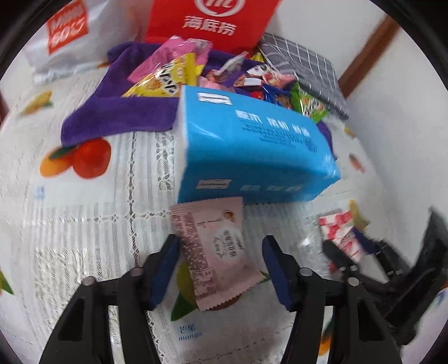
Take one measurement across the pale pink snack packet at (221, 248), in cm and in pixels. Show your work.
Actual span ≈ 4.2 cm
Endpoints: (185, 259), (244, 242)
Apparent span = √((244 − 185)² + (259 − 242)²) = 61 px
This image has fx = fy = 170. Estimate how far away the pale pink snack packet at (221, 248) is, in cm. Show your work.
Depth = focal length × actual span / apparent span = 170 × 4.2 / 61 = 11.7 cm
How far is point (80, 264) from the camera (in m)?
0.086
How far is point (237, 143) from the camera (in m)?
0.103
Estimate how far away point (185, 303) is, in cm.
10.1
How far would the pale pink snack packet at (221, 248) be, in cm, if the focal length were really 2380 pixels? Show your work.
Depth = focal length × actual span / apparent span = 2380 × 4.2 / 61 = 163.9 cm
